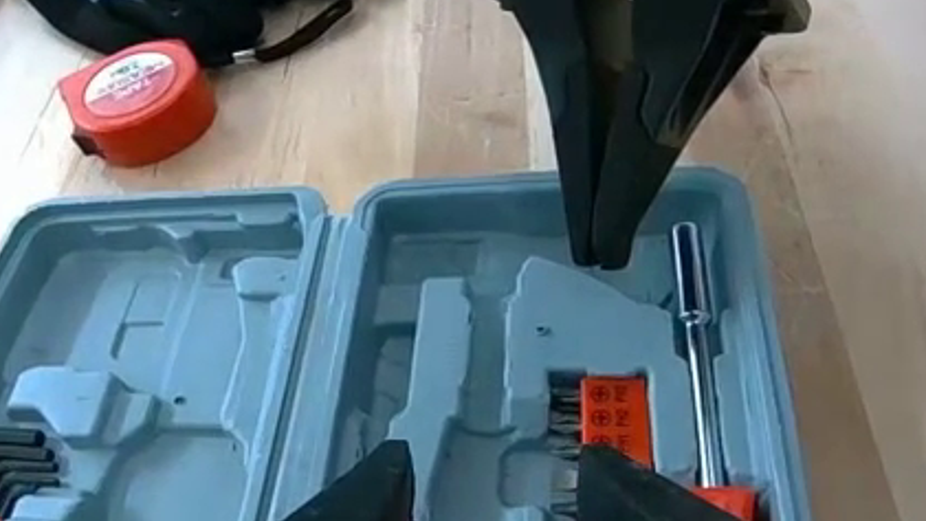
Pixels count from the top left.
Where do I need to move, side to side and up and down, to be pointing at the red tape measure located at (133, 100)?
left by 13.5 centimetres, up by 5.3 centimetres
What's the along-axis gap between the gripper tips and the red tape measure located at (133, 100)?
21.6 centimetres
